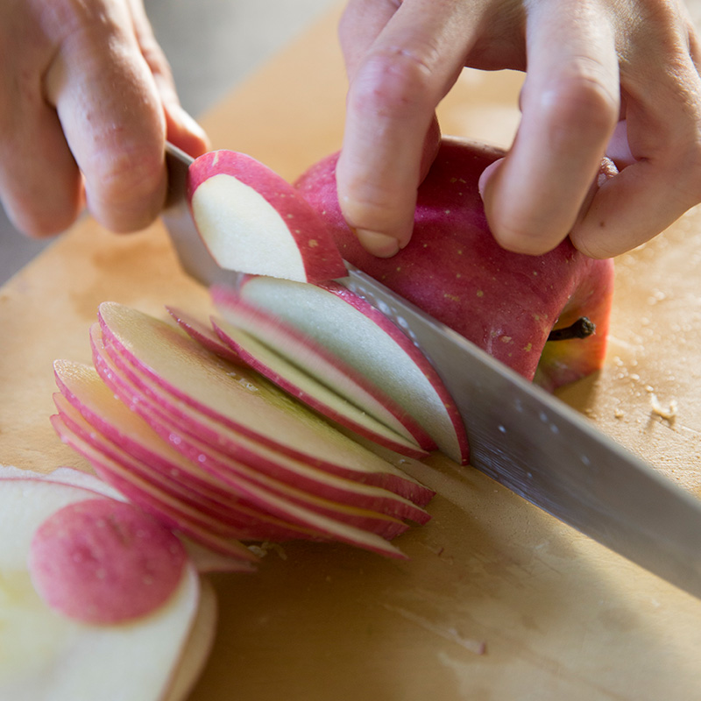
A straight line from the red apple half at x=483, y=272 to the apple slice fanned out at x=220, y=474 would be 7 centimeters long.
From the lens, the curved apple slice at x=241, y=400 is about 20 centimeters away.
The red apple half at x=483, y=272 has a depth from the camera of 21 centimeters.
Of the apple slice fanned out at x=220, y=474 and the spot at x=630, y=273, the lower depth value goes to the apple slice fanned out at x=220, y=474.
Seen from the camera, the spot at x=293, y=308 lies at a depth of 23 centimeters.
The spot at x=435, y=239 has a depth from the camera of 21 centimeters.
